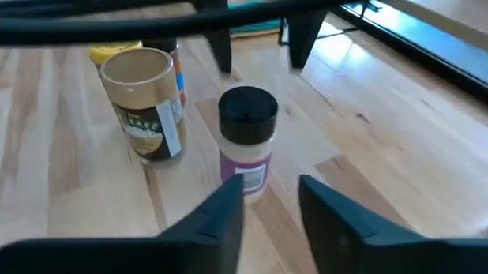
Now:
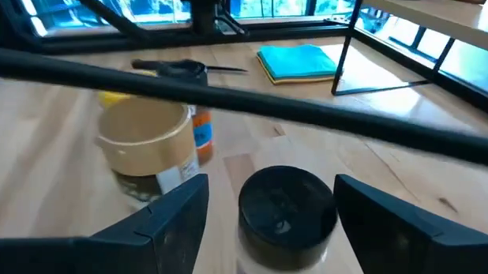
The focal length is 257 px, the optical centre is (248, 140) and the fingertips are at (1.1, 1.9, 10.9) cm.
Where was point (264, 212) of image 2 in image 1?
[236, 108]
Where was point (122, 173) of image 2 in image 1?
[129, 108]
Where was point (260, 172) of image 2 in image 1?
[230, 90]
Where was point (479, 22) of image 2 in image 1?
out of view
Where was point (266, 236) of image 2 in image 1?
[239, 121]
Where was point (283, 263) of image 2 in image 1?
[248, 139]
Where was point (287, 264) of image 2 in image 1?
[250, 140]
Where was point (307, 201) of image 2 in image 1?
[261, 100]
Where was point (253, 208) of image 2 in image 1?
[229, 109]
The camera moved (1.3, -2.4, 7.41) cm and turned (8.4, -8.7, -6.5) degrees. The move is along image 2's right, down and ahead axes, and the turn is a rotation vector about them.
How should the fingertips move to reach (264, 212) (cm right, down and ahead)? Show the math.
Same point in image 1: (236, 108)
Lens distortion: small
Corrected for the turn = (236, 108) rotated by (-8.4, 8.7, 6.5) degrees = (277, 147)
Disparity in y = 147 - 212 = -65 px
Pixels from centre = 147 - 140 = 7 px
Depth = (focal length * move down - pixels from centre * move ahead) / disparity = (257 * (-2.4) - 7 * 7.41) / (-65) = (-616.8 - 51.87) / (-65) = -668.67 / (-65) = 10.3 cm
Right of the camera = (x - centre x) * depth / focal length = (264 - 248) * 10.3 / 257 = 0.6 cm
Down from the camera = (y - centre y) * depth / focal length = (212 - 140) * 10.3 / 257 = 2.9 cm
From the fingertips = (right, down, depth) - fingertips = (0.6, 2.9, 10.3) - (1.1, 1.9, 10.9) = (-0.5, 1.0, -0.6) cm
Between the fingers? yes
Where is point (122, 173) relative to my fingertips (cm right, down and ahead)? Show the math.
Same point in image 1: (129, 108)
Lens distortion: small
Corrected for the turn = (129, 108) rotated by (-8.4, 8.7, 6.5) degrees = (176, 136)
Disparity in x = 176 - 122 = 54 px
Pixels from centre = 176 - 248 = -72 px
Depth = (focal length * move right - pixels from centre * move ahead) / disparity = (257 * 1.3 - (-72) * 7.41) / 54 = (334.1 - (-533.52)) / 54 = 867.62 / 54 = 16.1 cm
Right of the camera = (x - centre x) * depth / focal length = (122 - 248) * 16.1 / 257 = -7.9 cm
Down from the camera = (y - centre y) * depth / focal length = (173 - 140) * 16.1 / 257 = 2.1 cm
From the fingertips = (right, down, depth) - fingertips = (-7.9, 2.1, 16.1) - (1.1, 1.9, 10.9) = (-9.0, 0.2, 5.2) cm
Between the fingers? no
